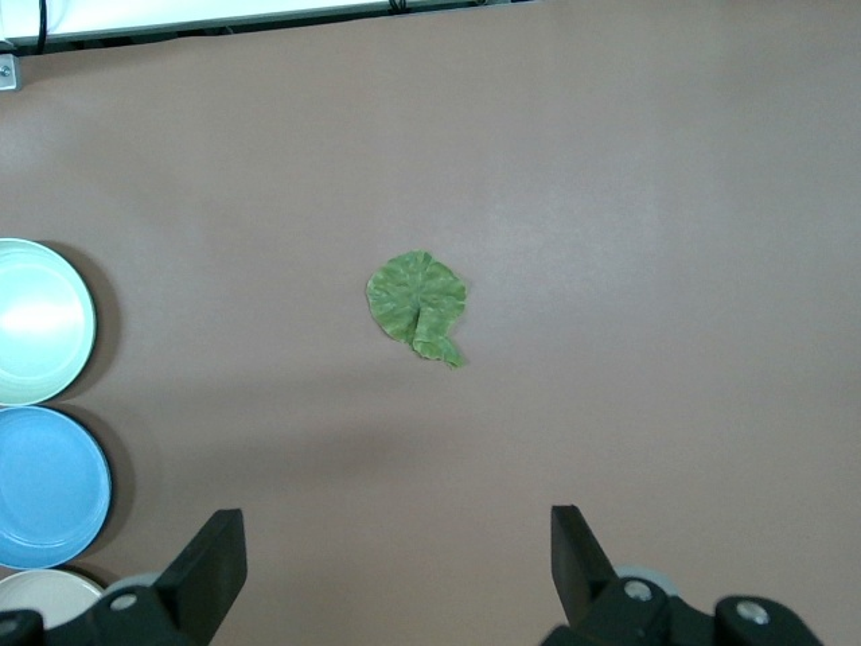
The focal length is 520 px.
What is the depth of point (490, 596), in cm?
62.7
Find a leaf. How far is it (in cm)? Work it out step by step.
Location: (417, 296)
Opposite edges: (402, 341), (452, 272)
Size in the image = sqrt((452 - 402)^2 + (341 - 272)^2) = 85 px
True size ≈ 10.1 cm
Depth = focal length * true size / size in the image = 520 * 10.1 / 85 = 61.8 cm
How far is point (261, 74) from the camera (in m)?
0.615
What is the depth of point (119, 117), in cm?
62.3
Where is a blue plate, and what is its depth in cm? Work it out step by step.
Location: (55, 474)
Opposite edges: (55, 411), (55, 565)
Size in the image = 565 - 411 = 154 px
True size ≈ 18.7 cm
Depth = focal length * true size / size in the image = 520 * 18.7 / 154 = 63.1 cm
